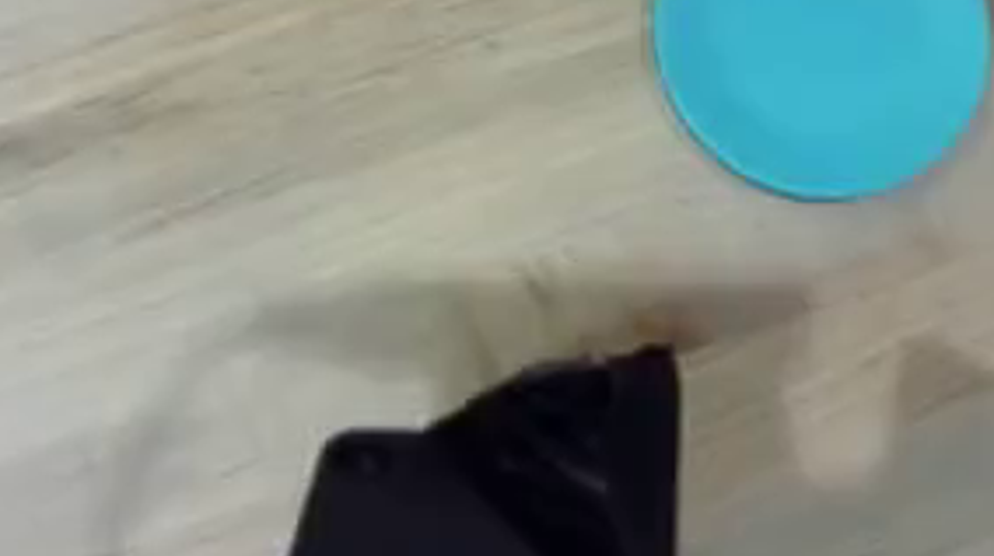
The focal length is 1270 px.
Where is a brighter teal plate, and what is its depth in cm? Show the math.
Location: (817, 12)
Endpoints: (652, 33), (988, 33)
Span in pixels = 988 - 652 = 336 px
True span ≈ 11.5 cm
Distance = focal length * true span / span in pixels = 1270 * 11.5 / 336 = 43.5 cm
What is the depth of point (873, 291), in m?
0.429
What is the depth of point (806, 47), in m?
0.431
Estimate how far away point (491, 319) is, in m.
0.411
